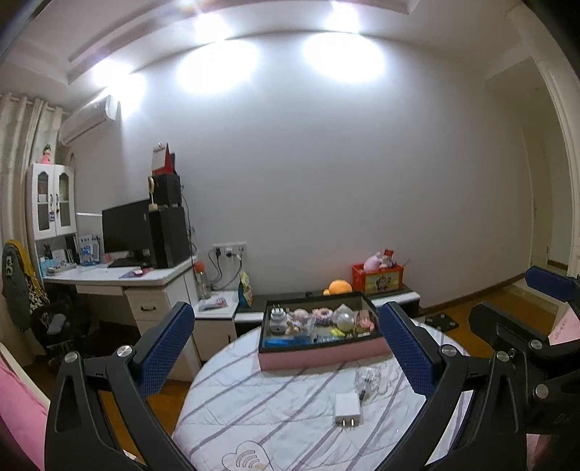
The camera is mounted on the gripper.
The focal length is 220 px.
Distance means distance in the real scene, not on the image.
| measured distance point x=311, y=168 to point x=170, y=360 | 1.50m |
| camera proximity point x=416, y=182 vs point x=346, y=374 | point x=346, y=374 |
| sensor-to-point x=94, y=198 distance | 1.49m |
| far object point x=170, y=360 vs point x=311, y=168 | point x=311, y=168 |
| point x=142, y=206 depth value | 1.33m |
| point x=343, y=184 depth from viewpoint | 1.48m |
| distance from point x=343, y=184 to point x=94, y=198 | 2.17m |
